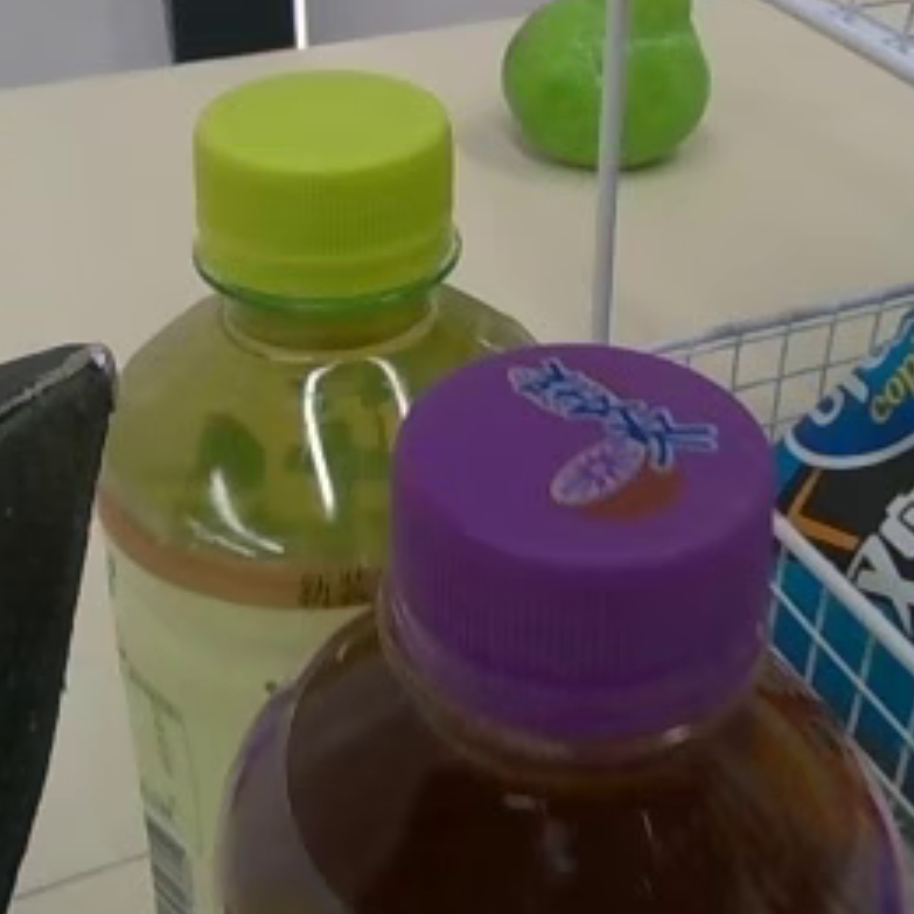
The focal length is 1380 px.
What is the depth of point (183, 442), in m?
0.165
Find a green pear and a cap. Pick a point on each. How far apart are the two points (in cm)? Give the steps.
Green pear: at (555, 61), depth ≈ 50.3 cm
Cap: at (586, 551), depth ≈ 9.3 cm
Gap in the image plane ≈ 9.4 cm
Depth gap = 50.3 - 9.3 = 41.0 cm
Distance = √(gap in the image plane² + depth gap²) = √(9.4² + 41.0²) = 42.1 cm
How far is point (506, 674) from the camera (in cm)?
9.7
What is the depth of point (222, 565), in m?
0.161
